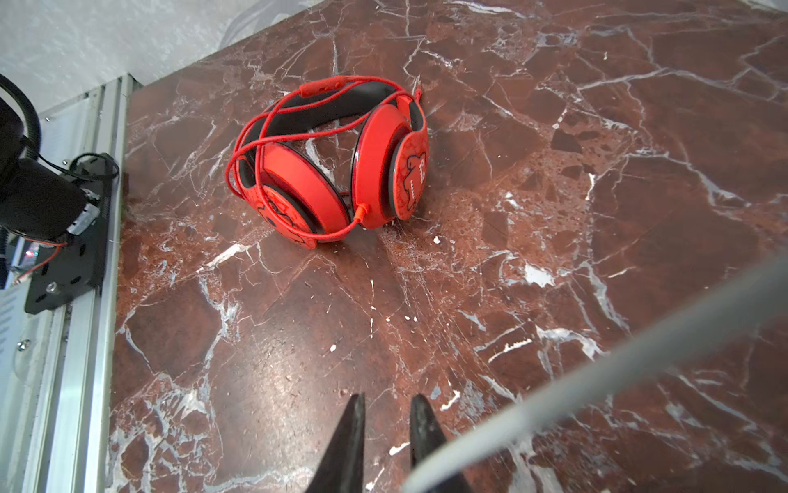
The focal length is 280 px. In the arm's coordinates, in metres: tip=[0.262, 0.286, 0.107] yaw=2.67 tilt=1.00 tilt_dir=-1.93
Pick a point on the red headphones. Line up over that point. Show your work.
Red headphones: pixel (283, 185)
Spot straight below the gripper: (408, 413)
Offset right in the image ≈ -0.074 m
Offset up in the image ≈ 0.130 m
Image right, in the arm's axes = (cos(yaw), sin(yaw)) = (cos(2.67), sin(2.67)) = (-0.891, 0.454)
Image up, in the arm's axes = (-sin(yaw), cos(yaw)) = (-0.454, -0.891)
Move = offset right × image right + offset up × image up = -0.074 × (-0.891, 0.454) + 0.130 × (-0.454, -0.891) = (0.007, -0.149) m
Target = tip + move = (0.262, 0.286) + (0.007, -0.149) = (0.269, 0.137) m
Distance to move = √(0.007² + (-0.149)²) = 0.149 m
Already lined up (within 0.02 m)? 0.149 ≥ 0.02, so no
